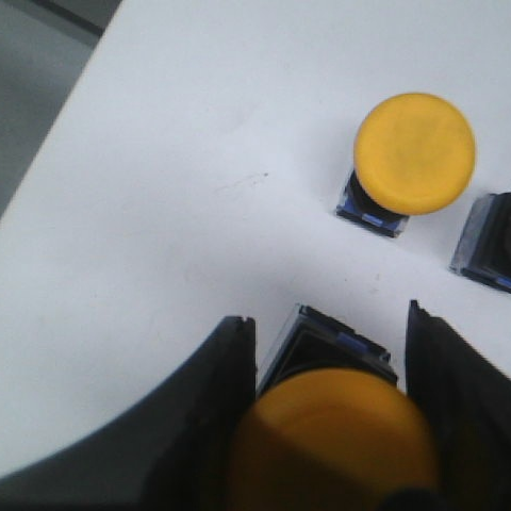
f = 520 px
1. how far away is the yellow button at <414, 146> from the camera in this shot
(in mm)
Approximately 162 mm
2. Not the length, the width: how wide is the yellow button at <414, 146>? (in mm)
Approximately 37 mm
